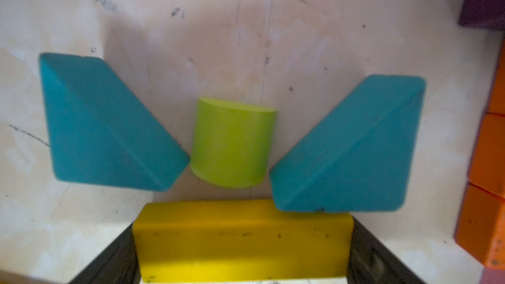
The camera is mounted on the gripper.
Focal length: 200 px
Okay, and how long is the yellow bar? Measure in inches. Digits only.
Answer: 3.5
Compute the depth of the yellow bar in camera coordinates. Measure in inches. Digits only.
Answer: 3.2
